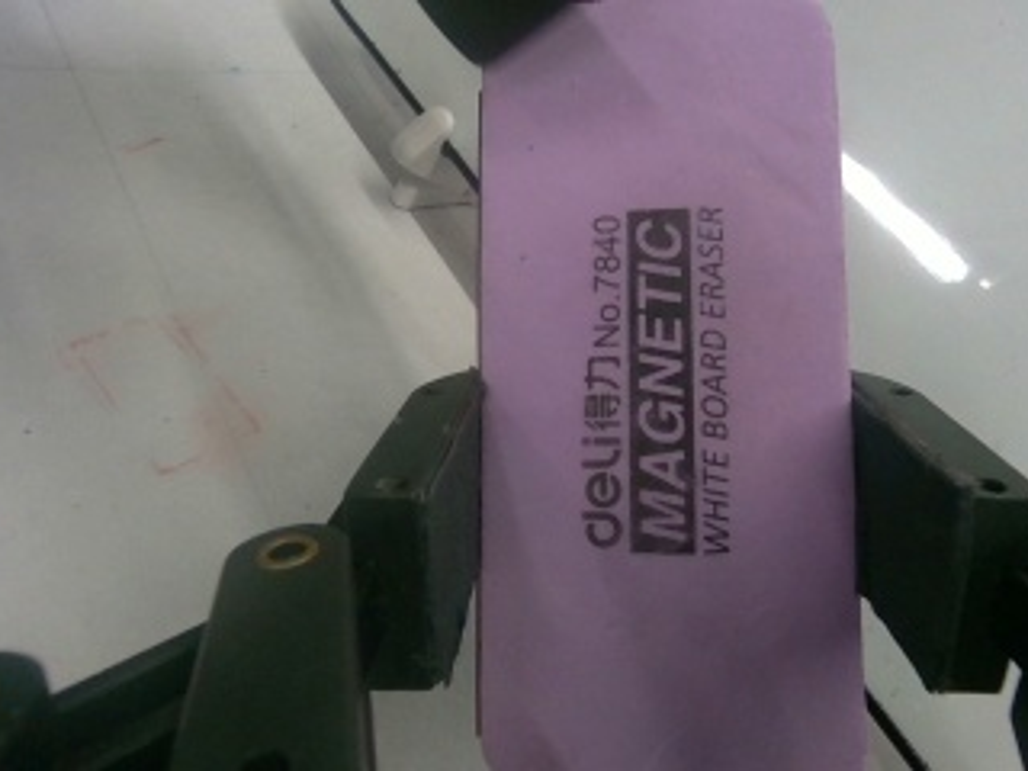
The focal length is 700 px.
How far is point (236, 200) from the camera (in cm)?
21.3
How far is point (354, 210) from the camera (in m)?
0.231
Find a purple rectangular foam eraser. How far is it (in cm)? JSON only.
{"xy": [669, 663], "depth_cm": 8.0}
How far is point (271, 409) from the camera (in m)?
0.174
